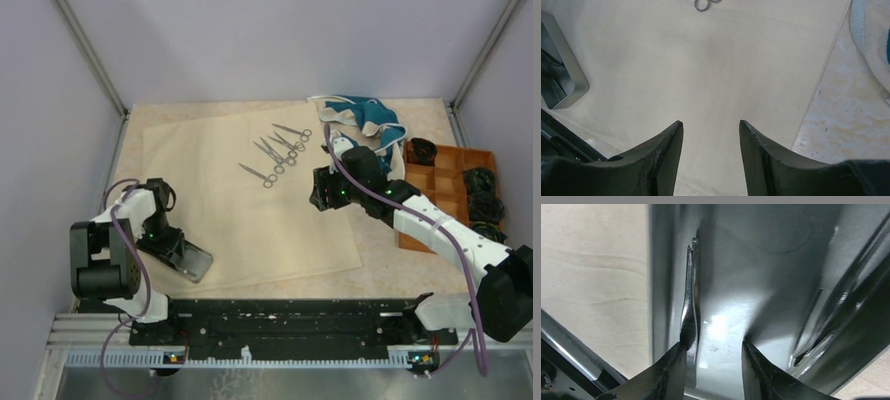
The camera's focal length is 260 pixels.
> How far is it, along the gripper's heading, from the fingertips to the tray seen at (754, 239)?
0.8 cm
